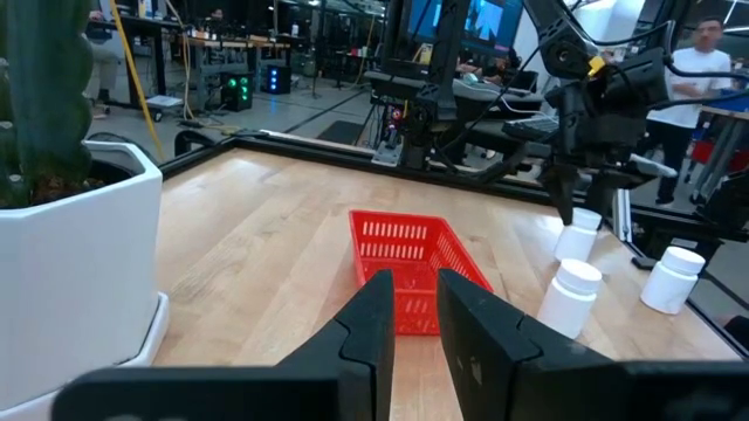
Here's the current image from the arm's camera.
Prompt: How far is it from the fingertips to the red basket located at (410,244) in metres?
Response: 0.324

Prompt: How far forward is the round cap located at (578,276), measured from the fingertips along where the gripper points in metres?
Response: 0.205

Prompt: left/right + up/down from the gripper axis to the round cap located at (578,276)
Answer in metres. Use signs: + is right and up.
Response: (0.171, -0.114)

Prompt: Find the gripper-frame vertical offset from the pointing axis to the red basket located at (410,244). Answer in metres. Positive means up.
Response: -0.125

